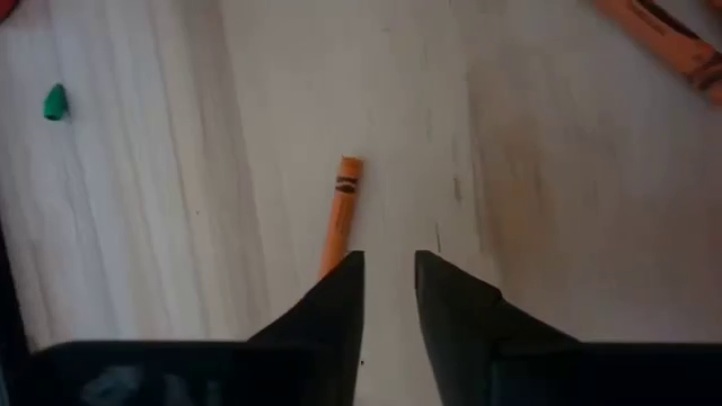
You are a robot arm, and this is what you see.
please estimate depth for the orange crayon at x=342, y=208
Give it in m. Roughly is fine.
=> 0.16 metres
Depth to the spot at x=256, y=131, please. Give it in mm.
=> 178 millimetres
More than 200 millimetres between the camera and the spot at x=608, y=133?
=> No
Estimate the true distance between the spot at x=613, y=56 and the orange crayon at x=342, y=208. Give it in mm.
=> 110 millimetres
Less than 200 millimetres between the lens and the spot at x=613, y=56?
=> Yes
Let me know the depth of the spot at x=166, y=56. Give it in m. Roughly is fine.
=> 0.20 metres
